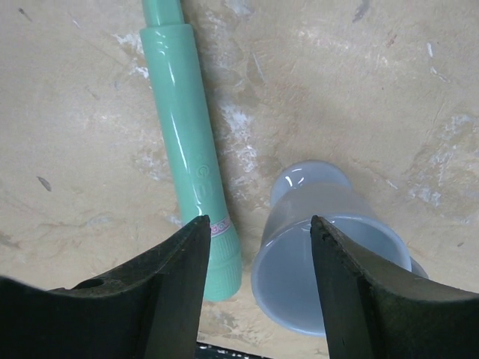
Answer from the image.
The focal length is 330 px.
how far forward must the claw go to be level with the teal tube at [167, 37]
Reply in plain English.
Along where the gripper points, the separation between its tips and the teal tube at [167, 37] is 10.7 centimeters.
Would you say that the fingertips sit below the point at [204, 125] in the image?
Yes.
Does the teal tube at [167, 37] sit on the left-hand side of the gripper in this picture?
Yes
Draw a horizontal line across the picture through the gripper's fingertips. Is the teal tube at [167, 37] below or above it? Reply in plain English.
The teal tube at [167, 37] appears above the gripper's fingertips in the picture.
